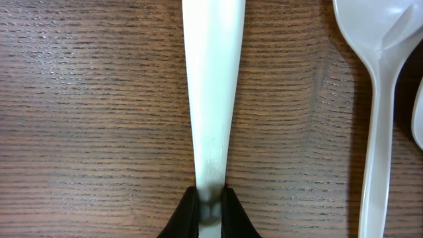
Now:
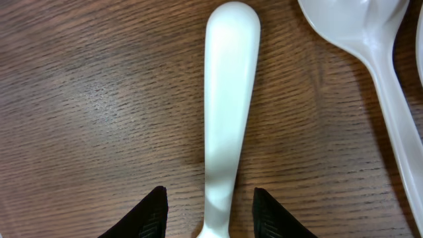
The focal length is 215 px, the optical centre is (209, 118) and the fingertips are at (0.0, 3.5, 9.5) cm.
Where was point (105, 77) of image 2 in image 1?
out of view
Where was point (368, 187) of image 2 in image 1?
[328, 199]
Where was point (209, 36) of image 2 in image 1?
out of view
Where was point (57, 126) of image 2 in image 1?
out of view
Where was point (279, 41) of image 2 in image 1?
[295, 25]
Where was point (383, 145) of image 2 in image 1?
[355, 162]
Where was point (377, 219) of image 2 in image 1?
[326, 230]
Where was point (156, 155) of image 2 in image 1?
[113, 119]
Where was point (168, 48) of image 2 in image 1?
out of view
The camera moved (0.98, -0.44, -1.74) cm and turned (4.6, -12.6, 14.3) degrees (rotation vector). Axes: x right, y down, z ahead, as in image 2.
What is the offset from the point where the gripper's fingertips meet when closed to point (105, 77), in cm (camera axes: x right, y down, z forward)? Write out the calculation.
Same point in image 1: out of view, so can't triangulate
Depth by eye ≈ 10.6 cm
Right of the camera = (x − centre x) × depth ÷ focal length = (105 − 209) × 10.6 ÷ 215 = -5.1 cm
Down from the camera = (y − centre y) × depth ÷ focal length = (77 − 118) × 10.6 ÷ 215 = -2.0 cm
Offset = (right, down, depth) − fingertips = (-5.1, -2.0, 10.6) − (0.0, 3.5, 9.5) = (-5.1, -5.5, 1.1) cm
Between the fingers? no
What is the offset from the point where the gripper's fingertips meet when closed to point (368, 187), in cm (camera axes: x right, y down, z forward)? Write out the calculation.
Same point in image 1: (328, 199)
Lens distortion: small
Without the rotation = (328, 199) rotated by (-4.6, 12.6, -14.3) degrees = (429, 190)
Disparity in x = 429 − 368 = 61 px
Pixels from centre = 429 − 209 = 220 px
Depth = (focal length × move right − pixels from centre × move ahead) ÷ disparity = (215 × 0.98 − 220 × (-1.74)) ÷ 61 = (210.7 − (-382.8)) ÷ 61 = 593.5 ÷ 61 = 9.7 cm
Right of the camera = (x − centre x) × depth ÷ focal length = (368 − 209) × 9.7 ÷ 215 = 7.2 cm
Down from the camera = (y − centre y) × depth ÷ focal length = (187 − 118) × 9.7 ÷ 215 = 3.1 cm
Offset = (right, down, depth) − fingertips = (7.2, 3.1, 9.7) − (0.0, 3.5, 9.5) = (7.2, -0.4, 0.2) cm
Between the fingers? no
